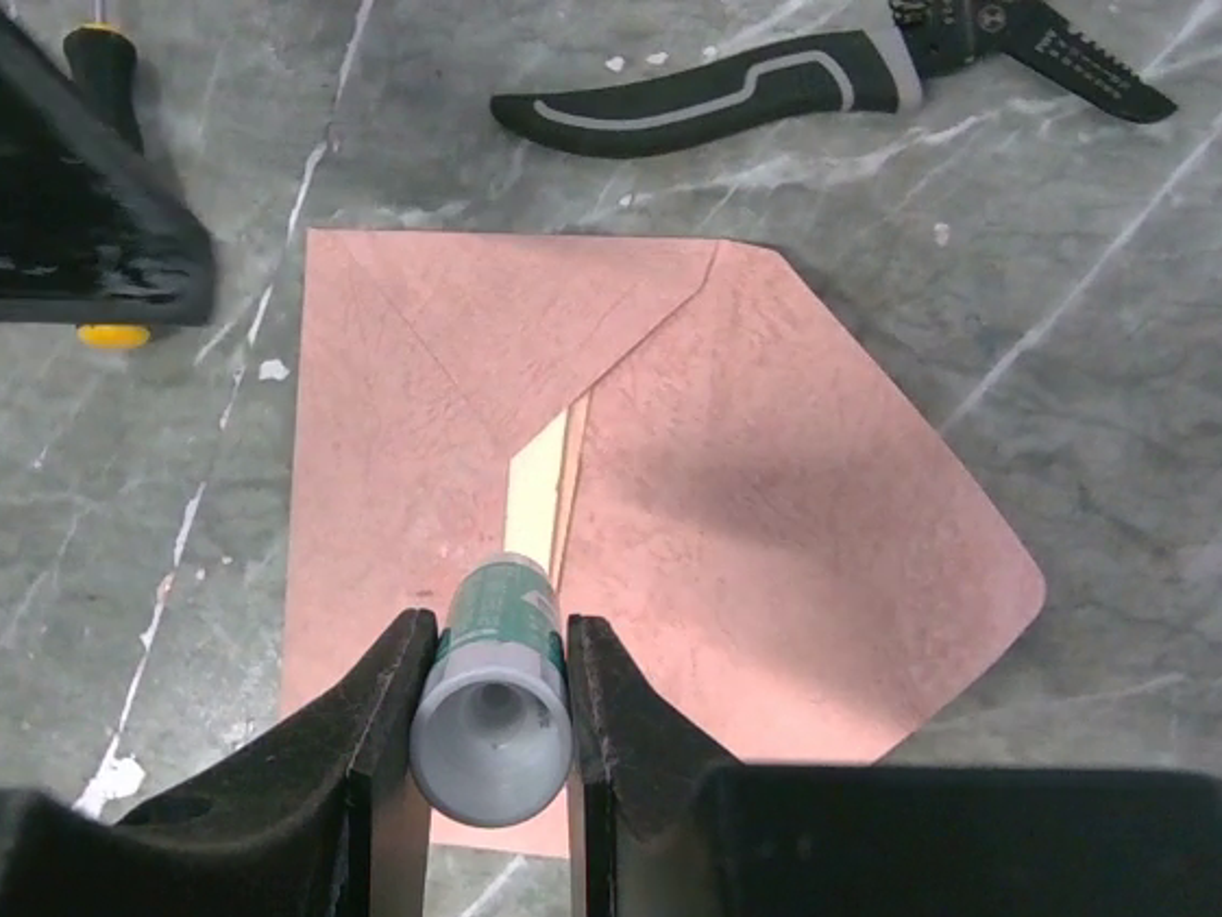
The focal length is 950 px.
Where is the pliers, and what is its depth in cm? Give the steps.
Position in the image: (852, 70)
Edges: (494, 97), (1111, 55)
Apparent size = √((1111 − 494)² + (97 − 55)²) = 618 px
Physical size ≈ 14.9 cm
Depth = focal length × physical size / apparent size = 950 × 14.9 / 618 = 22.9 cm
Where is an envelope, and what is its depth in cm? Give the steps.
Position in the image: (796, 556)
Edges: (295, 476), (997, 514)
Apparent size = √((997 − 295)² + (514 − 476)²) = 703 px
Physical size ≈ 18.3 cm
Depth = focal length × physical size / apparent size = 950 × 18.3 / 703 = 24.7 cm
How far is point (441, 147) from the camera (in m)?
0.25
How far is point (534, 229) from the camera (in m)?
0.25
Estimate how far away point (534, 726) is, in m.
0.12
